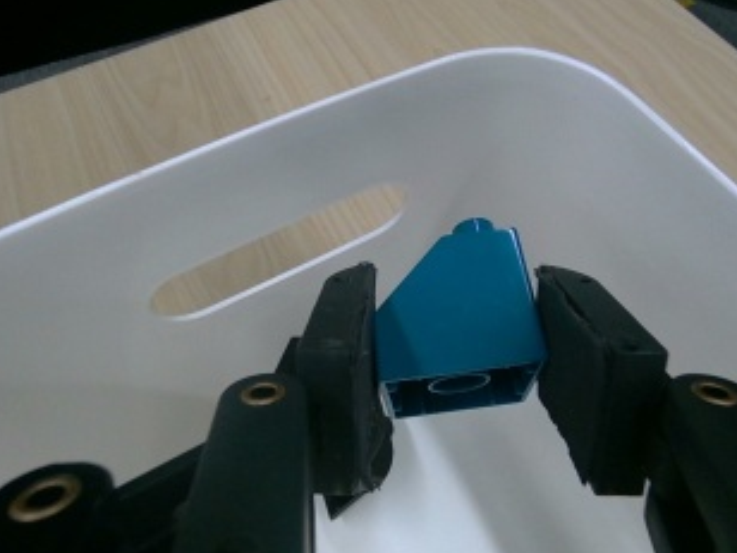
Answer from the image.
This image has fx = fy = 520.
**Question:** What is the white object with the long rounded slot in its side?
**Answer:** A plastic bin

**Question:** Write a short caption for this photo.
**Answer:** A black robotic gripper holds a blue toy brick over a white plastic bin on a wooden surface.

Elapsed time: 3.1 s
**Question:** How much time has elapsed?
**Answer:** 3.1 s

**Question:** Identify the one closer to the camera: the spot at pixel (527, 152) or the small blue block seen at (460, 326).
**Answer:** It looks like the small blue block seen at (460, 326) is nearer.

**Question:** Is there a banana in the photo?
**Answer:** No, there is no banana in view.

